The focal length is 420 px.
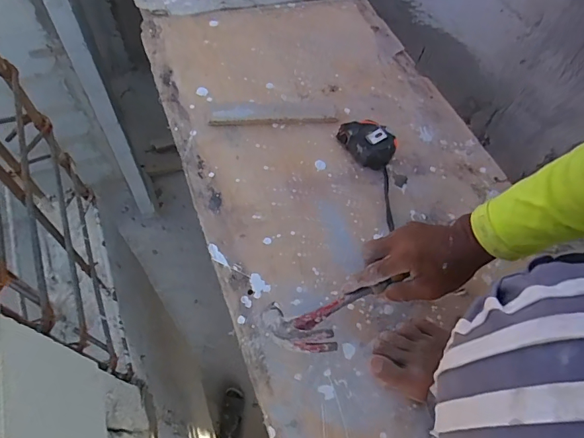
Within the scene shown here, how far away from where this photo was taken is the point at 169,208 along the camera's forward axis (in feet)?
9.015

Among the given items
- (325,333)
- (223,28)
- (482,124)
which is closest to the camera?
(325,333)

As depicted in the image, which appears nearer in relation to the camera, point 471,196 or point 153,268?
point 471,196

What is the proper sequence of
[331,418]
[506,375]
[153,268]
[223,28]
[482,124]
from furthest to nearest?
[153,268], [482,124], [223,28], [331,418], [506,375]

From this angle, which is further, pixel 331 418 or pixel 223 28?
pixel 223 28

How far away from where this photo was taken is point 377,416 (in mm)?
488

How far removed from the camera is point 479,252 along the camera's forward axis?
1.424ft

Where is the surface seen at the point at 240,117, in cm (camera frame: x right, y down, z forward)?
(-8.5, -16.6, 67.2)

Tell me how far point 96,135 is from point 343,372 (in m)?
2.217

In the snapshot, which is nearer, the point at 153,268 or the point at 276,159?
the point at 276,159

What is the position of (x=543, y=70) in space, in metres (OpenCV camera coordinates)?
(0.448, -0.266, 0.737)

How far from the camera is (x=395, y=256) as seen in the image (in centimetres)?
44.4

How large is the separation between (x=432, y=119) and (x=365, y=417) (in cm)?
50.6

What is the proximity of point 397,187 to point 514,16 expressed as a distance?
1.361 feet

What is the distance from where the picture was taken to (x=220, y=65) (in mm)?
750

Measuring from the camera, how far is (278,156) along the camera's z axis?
0.660 m

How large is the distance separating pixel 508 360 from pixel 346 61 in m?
0.733

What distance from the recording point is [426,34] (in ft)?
3.238

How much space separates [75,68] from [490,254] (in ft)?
6.020

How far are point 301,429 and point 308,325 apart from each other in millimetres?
123

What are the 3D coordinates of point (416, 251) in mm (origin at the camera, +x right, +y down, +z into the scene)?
(128, 33, 434)

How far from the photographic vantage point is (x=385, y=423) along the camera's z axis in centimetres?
48.6

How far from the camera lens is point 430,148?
70.7 centimetres
